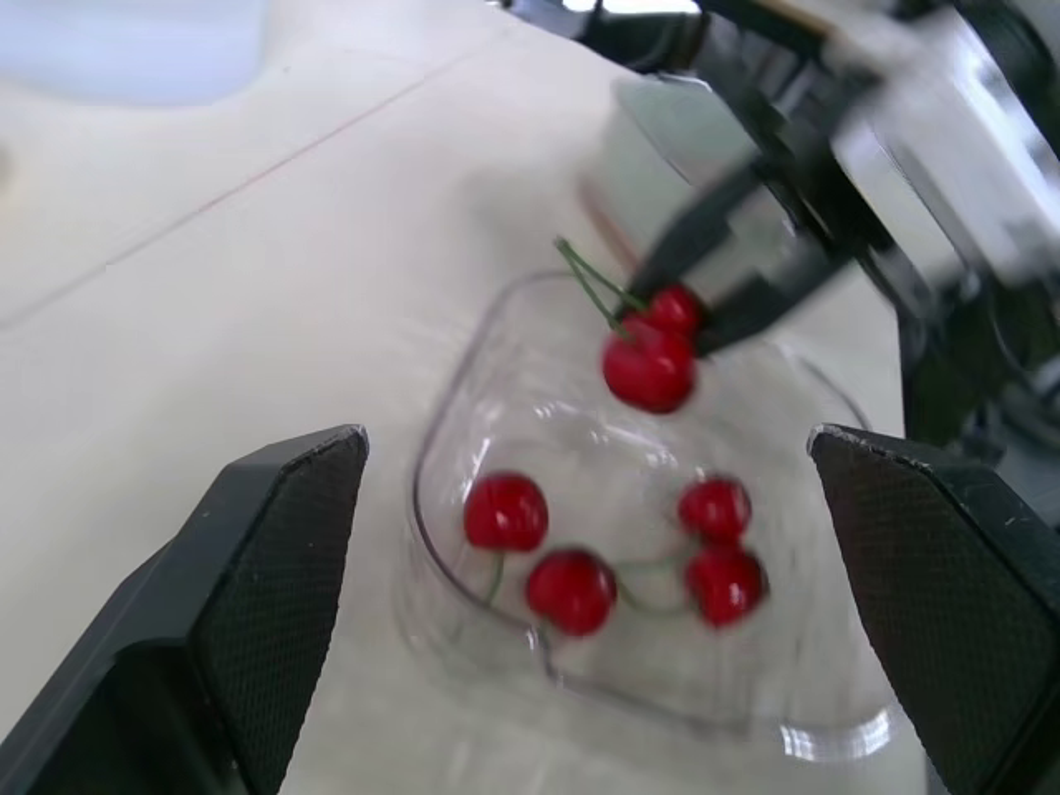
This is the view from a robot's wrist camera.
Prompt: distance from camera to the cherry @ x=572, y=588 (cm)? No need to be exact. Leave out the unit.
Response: 23

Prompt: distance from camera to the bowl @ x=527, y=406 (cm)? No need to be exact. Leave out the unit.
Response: 30

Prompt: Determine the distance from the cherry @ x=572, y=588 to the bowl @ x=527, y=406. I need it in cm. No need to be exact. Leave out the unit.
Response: 10

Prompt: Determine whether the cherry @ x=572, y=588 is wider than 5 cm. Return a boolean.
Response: false

